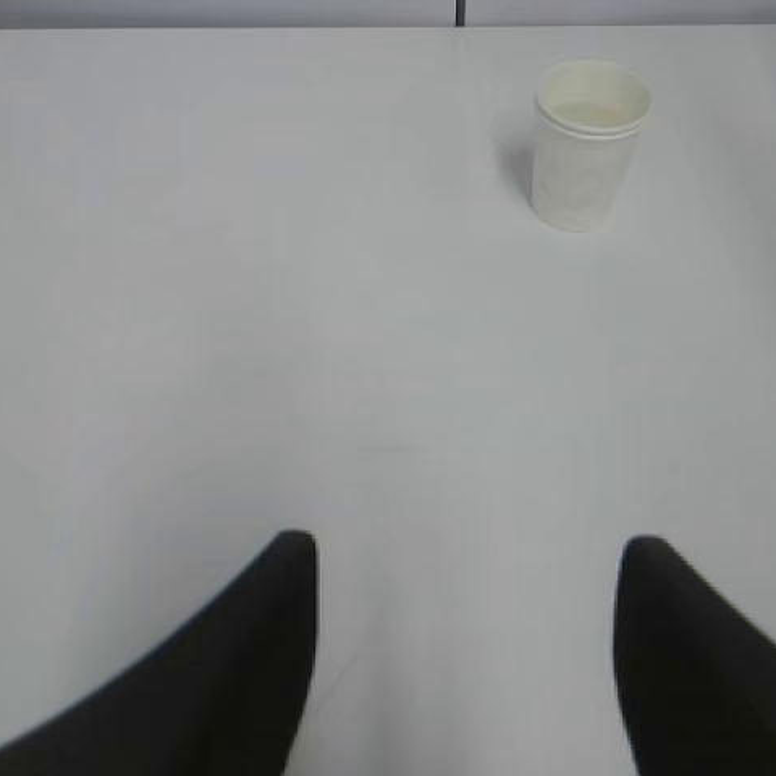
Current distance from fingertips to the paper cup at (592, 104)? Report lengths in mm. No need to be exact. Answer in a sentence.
The gap is 438mm.

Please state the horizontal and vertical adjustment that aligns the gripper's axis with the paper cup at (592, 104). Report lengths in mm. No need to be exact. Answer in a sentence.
It's 78mm right and 43mm up in the gripper's frame.

